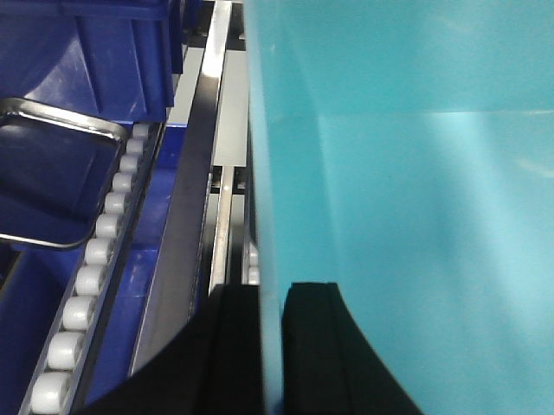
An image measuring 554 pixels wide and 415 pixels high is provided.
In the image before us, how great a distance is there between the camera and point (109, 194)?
0.52 meters

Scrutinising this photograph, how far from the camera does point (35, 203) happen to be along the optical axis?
0.48 m

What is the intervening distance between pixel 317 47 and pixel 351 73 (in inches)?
0.98

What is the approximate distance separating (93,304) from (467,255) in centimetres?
34.7

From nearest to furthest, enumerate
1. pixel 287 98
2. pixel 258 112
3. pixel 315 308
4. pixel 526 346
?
pixel 315 308
pixel 258 112
pixel 526 346
pixel 287 98

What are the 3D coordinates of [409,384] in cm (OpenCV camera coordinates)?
(6.6, 9.1, 19.9)

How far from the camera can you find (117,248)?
18.62 inches

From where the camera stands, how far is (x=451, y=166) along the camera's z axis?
8.68 inches

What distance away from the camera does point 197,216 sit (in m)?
0.44

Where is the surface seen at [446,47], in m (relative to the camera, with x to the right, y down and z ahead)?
(0.100, -0.079, 0.241)

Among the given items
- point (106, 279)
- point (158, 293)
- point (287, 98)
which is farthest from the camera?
point (106, 279)

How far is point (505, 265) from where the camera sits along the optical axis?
0.662 ft

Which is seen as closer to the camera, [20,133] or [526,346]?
[526,346]

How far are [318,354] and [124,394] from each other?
0.04m

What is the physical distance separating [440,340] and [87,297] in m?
0.34

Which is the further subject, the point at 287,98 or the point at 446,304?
the point at 287,98

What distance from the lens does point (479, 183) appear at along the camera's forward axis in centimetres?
21.6

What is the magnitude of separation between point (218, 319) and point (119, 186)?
0.47m

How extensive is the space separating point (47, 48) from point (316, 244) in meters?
0.43

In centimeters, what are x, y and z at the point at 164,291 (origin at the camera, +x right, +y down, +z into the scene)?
(-8.7, 8.9, 36.9)

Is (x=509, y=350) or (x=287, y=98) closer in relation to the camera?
(x=509, y=350)

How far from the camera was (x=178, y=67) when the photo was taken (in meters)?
0.62

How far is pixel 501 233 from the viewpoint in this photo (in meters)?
0.21
